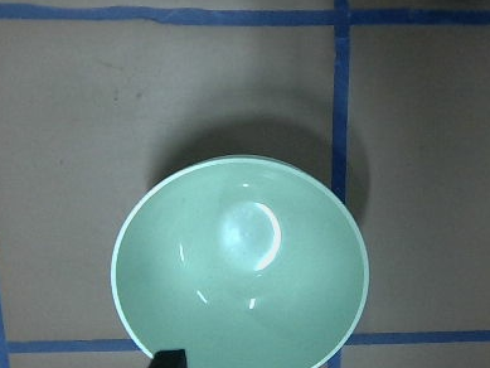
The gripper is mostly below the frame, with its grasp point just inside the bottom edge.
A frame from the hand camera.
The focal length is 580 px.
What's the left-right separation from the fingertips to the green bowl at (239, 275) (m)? 0.065m left
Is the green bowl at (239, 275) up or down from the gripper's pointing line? down
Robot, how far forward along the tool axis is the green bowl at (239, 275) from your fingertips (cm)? 21.8cm
